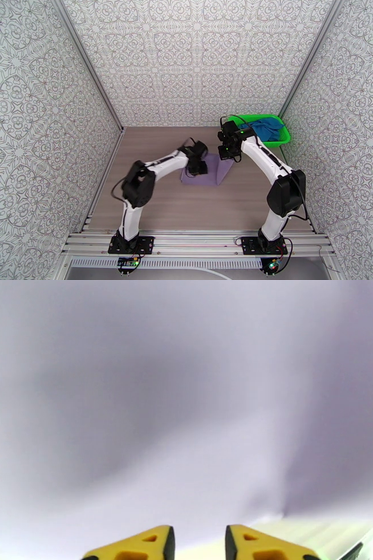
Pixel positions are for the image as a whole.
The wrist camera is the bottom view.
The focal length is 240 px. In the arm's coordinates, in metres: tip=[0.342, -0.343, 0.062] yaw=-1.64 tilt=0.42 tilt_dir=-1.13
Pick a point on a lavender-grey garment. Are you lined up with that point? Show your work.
Lavender-grey garment: at (184, 385)
Where the gripper would land: (165, 485)
Error right in the picture ≈ 0.011 m
Error up in the picture ≈ 0.056 m
Picture right, in the arm's axes = (cos(yaw), sin(yaw)) = (cos(-1.64), sin(-1.64)) = (-0.069, -0.998)
Picture up, in the arm's axes = (-sin(yaw), cos(yaw)) = (0.998, -0.069)
Move = error right × picture right + error up × picture up = 0.011 × (-0.069, -0.998) + 0.056 × (0.998, -0.069) = (0.055, -0.015) m
Target = tip + move = (0.342, -0.343) + (0.055, -0.015) = (0.397, -0.358) m
Length of the move = √(0.055² + (-0.015)²) = 0.057 m
Lined up (within 0.02 m)? 0.057 ≥ 0.02, so no
